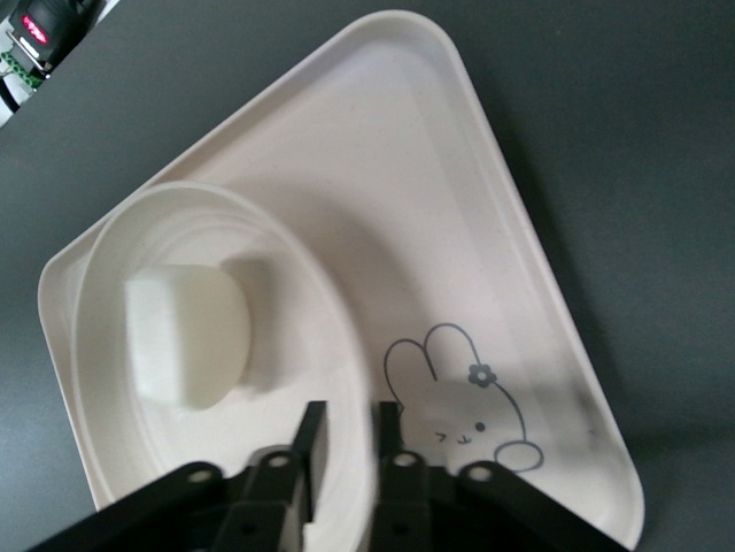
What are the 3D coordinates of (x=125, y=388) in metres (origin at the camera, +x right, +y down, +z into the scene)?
(-0.139, 0.063, 0.251)

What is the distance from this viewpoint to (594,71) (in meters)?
0.150

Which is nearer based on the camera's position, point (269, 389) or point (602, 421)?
point (602, 421)

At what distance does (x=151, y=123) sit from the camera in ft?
0.790

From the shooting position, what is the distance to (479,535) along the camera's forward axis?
10.4 centimetres

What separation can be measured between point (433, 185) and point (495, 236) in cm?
3.1

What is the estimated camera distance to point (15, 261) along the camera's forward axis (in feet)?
0.998

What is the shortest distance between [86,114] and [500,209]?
0.250 meters

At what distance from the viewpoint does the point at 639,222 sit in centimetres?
14.7

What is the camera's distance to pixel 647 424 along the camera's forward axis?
0.494 feet

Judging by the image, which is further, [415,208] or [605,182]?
[415,208]

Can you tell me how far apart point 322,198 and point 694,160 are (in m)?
0.136

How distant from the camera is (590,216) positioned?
6.04 inches

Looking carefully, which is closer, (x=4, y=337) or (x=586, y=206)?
(x=586, y=206)

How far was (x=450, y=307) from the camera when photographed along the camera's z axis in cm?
17.4

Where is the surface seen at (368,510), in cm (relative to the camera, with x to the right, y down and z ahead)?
(-0.1, 10.1, 19.2)

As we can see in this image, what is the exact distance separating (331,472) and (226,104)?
0.182 metres

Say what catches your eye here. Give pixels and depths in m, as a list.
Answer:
- tray (459,220): 0.170 m
- plate (301,346): 0.204 m
- bun (185,334): 0.181 m
